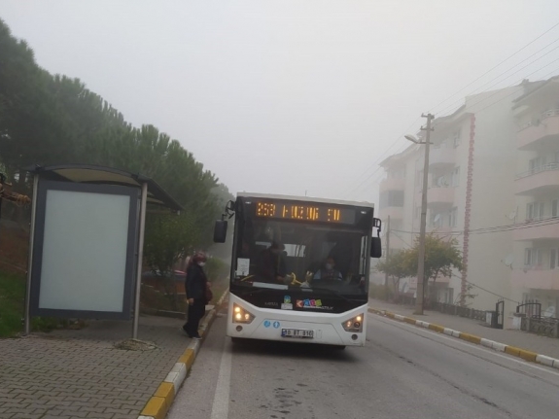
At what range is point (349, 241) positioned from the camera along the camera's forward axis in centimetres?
1182

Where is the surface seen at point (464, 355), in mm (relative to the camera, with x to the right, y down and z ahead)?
(4413, 3484, 15046)

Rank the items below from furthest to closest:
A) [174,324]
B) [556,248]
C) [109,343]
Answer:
[556,248], [174,324], [109,343]

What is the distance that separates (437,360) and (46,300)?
7965 millimetres

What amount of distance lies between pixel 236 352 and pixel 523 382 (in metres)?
5.26

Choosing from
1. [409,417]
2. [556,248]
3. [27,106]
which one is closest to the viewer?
[409,417]

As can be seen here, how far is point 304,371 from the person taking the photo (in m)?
10.3

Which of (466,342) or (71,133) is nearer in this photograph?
(466,342)

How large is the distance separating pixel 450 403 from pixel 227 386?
302 centimetres

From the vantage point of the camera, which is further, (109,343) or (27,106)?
(27,106)

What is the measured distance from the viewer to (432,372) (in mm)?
11256

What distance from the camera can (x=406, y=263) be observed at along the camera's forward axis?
134ft

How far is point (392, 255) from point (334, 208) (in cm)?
3758

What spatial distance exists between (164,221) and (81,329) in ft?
17.2

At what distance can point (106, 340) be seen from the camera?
1108 centimetres

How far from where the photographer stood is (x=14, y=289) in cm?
1597

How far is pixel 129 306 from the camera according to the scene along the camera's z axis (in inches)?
427

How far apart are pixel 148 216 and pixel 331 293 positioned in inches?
310

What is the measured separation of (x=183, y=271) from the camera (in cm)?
3072

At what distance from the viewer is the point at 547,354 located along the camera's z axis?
1594 cm

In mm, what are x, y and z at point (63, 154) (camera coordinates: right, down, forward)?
(-8745, -2245, 25676)

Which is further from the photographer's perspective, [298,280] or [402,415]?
[298,280]

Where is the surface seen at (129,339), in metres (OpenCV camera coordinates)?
(-2.55, 2.22, 10.77)
